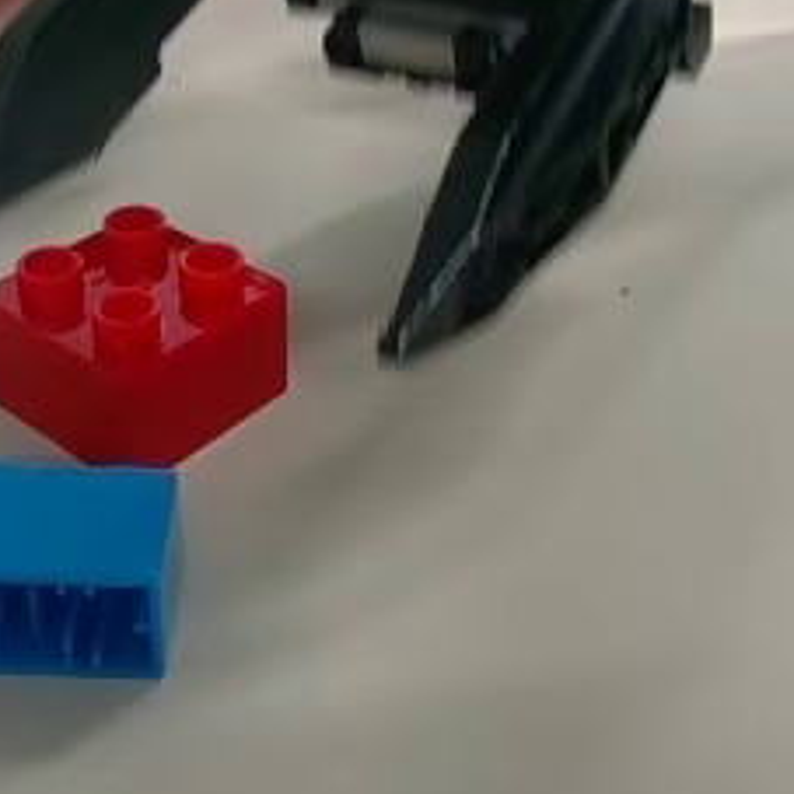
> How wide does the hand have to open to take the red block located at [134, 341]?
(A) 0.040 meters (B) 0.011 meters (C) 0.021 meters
(A) 0.040 meters
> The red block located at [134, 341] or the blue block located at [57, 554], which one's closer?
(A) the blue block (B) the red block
(A) the blue block
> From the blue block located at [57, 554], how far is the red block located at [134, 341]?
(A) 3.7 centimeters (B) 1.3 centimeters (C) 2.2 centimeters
(A) 3.7 centimeters
